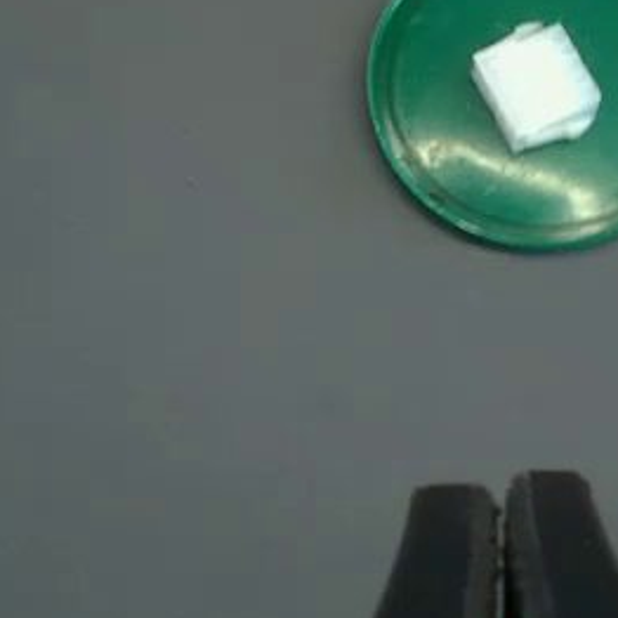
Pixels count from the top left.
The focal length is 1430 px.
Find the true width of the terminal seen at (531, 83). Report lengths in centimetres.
2.7 cm
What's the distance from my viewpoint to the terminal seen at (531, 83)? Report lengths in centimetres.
36.4 cm
